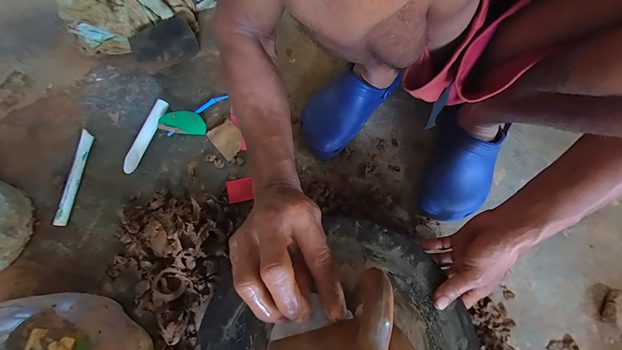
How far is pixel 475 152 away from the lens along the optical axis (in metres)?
0.44

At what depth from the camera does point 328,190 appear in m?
0.46

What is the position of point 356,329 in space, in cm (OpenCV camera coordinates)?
(3.6, 12.2, 20.8)

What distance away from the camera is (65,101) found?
0.53m

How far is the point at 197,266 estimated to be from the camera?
417 millimetres

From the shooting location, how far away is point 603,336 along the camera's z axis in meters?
0.41

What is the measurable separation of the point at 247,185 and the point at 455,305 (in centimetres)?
36.3

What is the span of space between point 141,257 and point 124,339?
0.13 m

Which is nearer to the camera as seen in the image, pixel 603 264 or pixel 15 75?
pixel 603 264

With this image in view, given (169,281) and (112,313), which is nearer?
(112,313)

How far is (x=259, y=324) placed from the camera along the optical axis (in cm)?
32.5

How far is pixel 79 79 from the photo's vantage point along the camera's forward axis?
547mm

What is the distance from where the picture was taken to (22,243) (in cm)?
42.7

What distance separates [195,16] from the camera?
1.925ft

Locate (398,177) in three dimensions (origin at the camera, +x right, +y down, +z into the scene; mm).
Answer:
(165, 5, 498)

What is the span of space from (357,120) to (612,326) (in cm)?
51.6

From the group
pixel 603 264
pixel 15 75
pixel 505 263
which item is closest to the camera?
pixel 505 263

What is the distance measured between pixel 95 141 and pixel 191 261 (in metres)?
0.30

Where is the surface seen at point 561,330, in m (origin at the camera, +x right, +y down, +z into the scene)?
(0.395, 0.245, 0.416)

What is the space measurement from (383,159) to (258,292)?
0.37 meters

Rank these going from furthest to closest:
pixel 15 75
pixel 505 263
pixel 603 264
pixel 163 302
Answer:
1. pixel 15 75
2. pixel 603 264
3. pixel 163 302
4. pixel 505 263

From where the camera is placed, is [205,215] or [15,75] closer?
[205,215]

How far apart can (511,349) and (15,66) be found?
1.06 m
